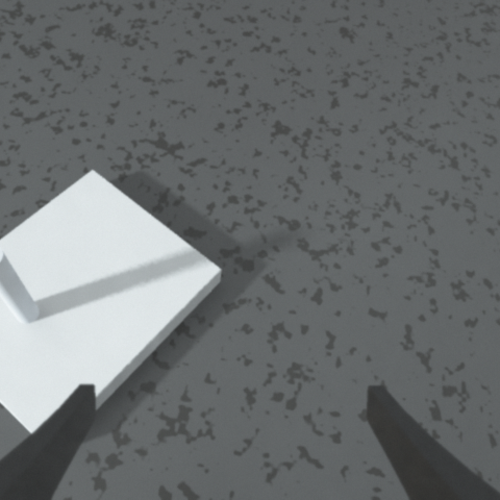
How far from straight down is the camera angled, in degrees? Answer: 31
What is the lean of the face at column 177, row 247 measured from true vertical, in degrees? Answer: 90
